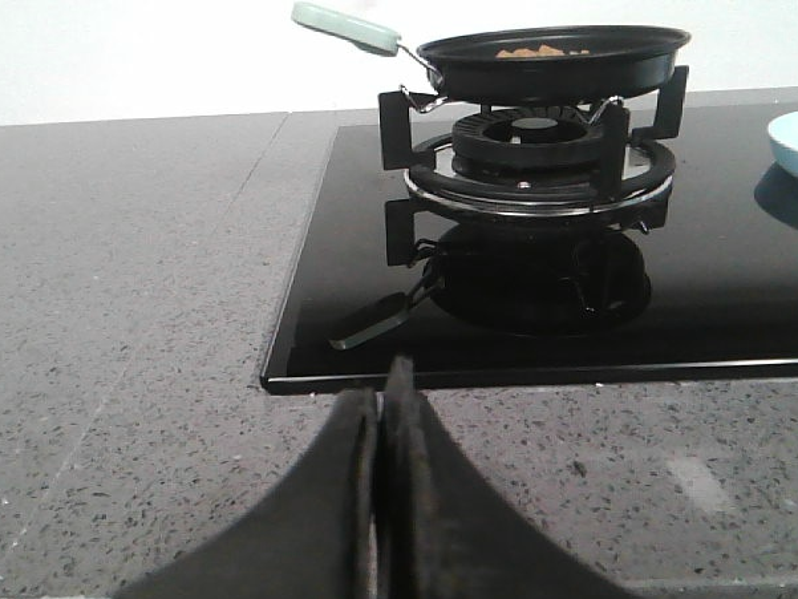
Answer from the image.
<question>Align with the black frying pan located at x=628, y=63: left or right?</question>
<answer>From what I can see, right.</answer>
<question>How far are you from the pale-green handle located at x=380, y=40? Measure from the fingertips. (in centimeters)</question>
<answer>approx 31.6 centimeters</answer>
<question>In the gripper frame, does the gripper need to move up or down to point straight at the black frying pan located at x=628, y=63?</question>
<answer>It's up in the gripper's frame.</answer>
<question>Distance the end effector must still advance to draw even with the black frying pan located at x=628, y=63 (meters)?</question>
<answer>Something like 0.262 meters.</answer>
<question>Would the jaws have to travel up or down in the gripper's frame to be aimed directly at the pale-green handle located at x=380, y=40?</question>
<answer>It's up.</answer>
